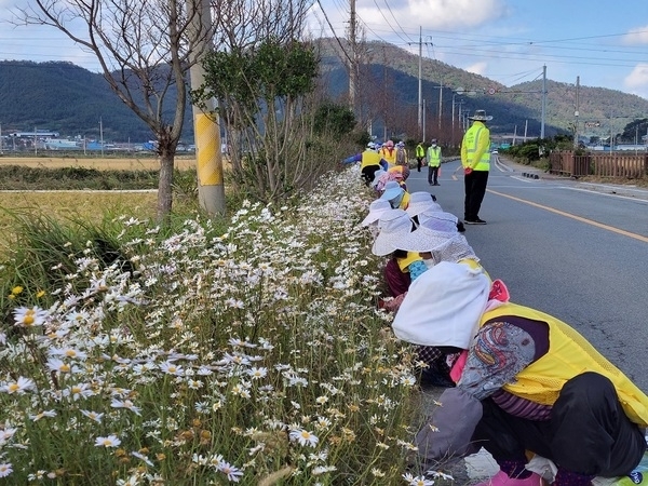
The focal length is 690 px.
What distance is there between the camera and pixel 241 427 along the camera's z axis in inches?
96.6

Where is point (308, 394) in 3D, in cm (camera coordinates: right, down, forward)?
(-6, 61, 280)

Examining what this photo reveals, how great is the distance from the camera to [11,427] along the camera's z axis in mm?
1976

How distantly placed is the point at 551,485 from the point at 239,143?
280 inches

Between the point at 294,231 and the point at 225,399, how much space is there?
2.88 m

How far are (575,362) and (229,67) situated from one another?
19.2 feet

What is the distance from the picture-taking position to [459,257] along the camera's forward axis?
149 inches

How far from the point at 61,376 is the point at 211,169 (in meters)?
6.32

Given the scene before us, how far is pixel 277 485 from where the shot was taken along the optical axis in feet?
6.23

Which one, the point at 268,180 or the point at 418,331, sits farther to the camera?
the point at 268,180

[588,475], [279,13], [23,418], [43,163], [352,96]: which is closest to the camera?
[23,418]

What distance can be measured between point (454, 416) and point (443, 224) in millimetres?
2015

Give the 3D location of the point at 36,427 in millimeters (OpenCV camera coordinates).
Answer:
(-829, 531, 2002)

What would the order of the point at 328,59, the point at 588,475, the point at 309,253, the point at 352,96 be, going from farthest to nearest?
1. the point at 352,96
2. the point at 328,59
3. the point at 309,253
4. the point at 588,475

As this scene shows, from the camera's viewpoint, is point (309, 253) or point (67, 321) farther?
point (309, 253)

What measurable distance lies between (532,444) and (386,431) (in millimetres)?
665

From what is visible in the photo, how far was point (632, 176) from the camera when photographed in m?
23.2

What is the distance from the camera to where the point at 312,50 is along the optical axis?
929 cm

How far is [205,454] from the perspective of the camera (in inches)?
85.4

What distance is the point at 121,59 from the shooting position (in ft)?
23.7

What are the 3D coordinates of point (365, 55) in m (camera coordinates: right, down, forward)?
(2.01, -9.06, 33.59)

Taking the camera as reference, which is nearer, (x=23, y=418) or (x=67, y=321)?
(x=23, y=418)

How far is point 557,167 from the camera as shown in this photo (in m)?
31.4
